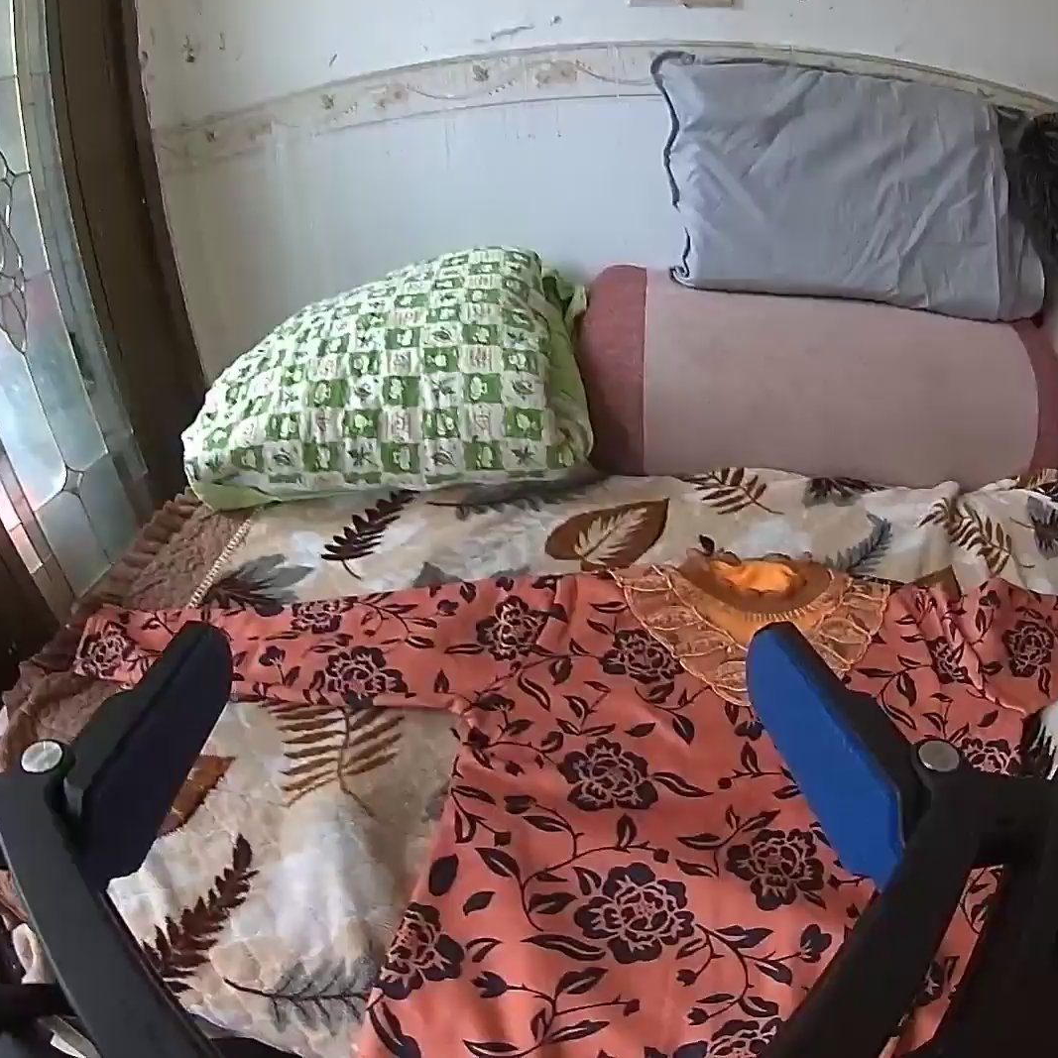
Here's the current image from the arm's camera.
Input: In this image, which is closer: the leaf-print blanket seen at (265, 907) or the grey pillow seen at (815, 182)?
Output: leaf-print blanket
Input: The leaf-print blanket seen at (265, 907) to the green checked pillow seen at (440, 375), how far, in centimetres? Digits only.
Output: 57.5
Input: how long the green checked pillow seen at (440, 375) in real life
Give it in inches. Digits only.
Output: 19.7
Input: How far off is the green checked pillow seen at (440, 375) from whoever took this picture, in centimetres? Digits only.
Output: 70.9
